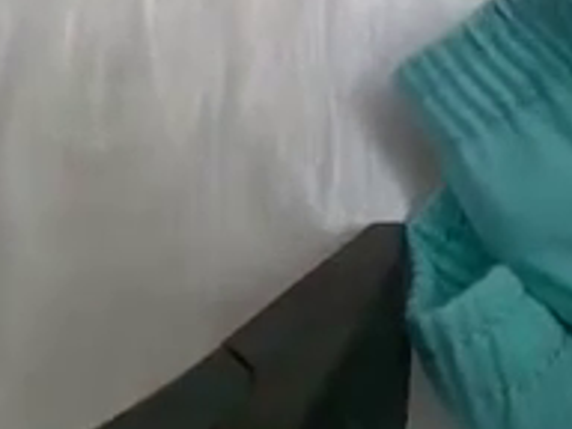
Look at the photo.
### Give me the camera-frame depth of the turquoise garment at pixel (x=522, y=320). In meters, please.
Approx. 0.095 meters

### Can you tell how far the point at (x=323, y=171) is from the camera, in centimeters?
Approx. 9.9 centimeters

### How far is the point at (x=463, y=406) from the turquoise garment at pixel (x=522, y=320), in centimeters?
Approx. 1.1 centimeters

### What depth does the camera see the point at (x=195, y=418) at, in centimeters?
Approx. 6.6 centimeters

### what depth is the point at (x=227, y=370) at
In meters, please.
Approx. 0.072 meters

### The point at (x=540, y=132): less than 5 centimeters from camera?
No

